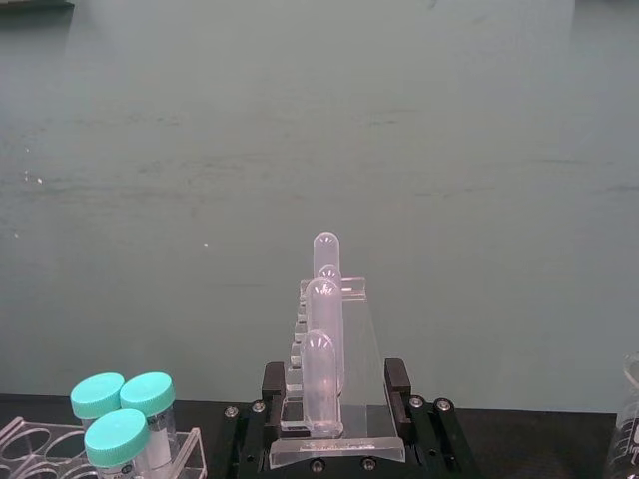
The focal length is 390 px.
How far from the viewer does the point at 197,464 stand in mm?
313

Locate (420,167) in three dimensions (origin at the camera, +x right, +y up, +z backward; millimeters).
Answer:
(175, 125, -669)

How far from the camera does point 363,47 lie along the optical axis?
0.622 m

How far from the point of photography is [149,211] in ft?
2.459

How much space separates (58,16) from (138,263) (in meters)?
0.451

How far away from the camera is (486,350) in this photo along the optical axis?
77.8 cm

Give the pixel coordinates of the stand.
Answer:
(333, 443)

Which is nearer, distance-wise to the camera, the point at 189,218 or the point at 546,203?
the point at 546,203

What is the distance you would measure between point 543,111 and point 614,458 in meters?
0.505

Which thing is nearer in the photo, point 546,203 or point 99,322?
point 546,203

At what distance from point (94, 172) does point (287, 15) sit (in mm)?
452

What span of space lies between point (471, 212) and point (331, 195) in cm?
24.6

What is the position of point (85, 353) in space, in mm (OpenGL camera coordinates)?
(-518, -252, -868)

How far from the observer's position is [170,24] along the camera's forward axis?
0.639 metres

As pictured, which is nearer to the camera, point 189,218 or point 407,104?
point 407,104

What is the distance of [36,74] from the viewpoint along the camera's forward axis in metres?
0.690

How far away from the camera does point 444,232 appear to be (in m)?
0.702

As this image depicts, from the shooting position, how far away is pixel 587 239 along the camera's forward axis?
67.4cm
